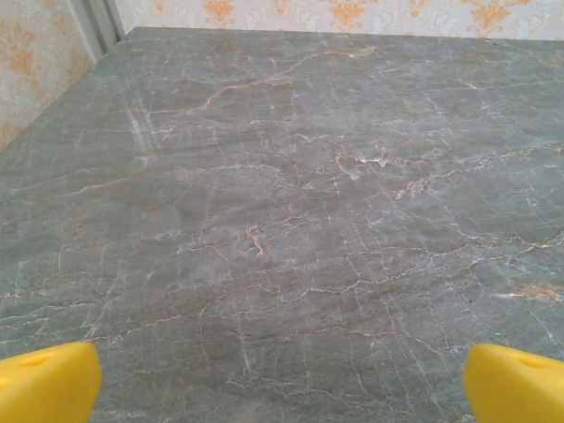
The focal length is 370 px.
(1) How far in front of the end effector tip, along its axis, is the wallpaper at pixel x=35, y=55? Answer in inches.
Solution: Around 13 inches.
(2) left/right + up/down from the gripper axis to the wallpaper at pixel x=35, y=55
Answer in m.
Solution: Left 0.25 meters; up 0.07 meters.
